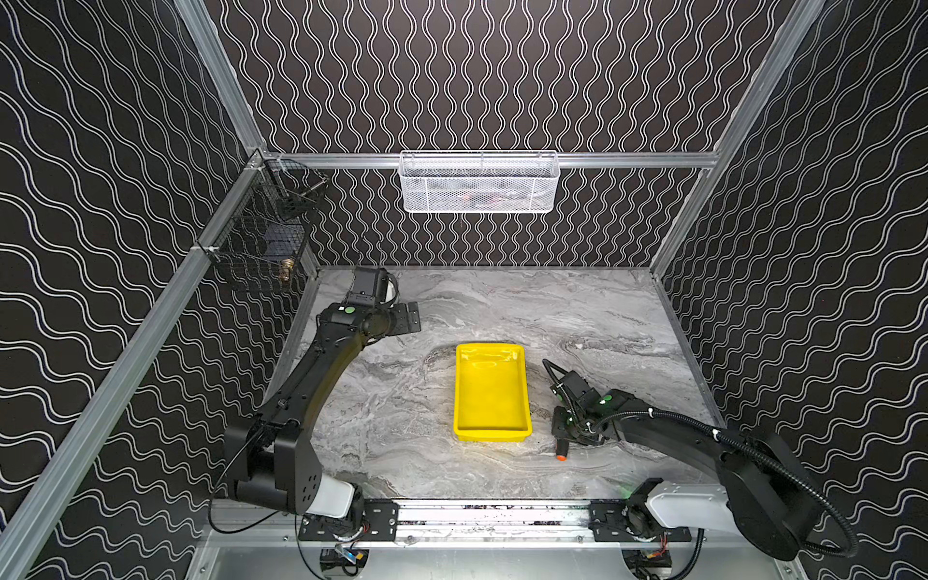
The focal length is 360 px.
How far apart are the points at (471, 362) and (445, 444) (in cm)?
23.4
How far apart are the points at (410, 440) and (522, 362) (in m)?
0.337
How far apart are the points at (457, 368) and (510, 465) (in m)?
0.260
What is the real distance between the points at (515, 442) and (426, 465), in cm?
21.8
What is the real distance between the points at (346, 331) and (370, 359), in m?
0.472
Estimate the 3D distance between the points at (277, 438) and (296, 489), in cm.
6.9
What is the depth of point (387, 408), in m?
0.926
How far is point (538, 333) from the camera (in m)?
1.069
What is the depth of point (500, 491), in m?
0.800
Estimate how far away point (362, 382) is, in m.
0.970
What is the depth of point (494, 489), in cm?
80.5
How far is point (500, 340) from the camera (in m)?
1.047
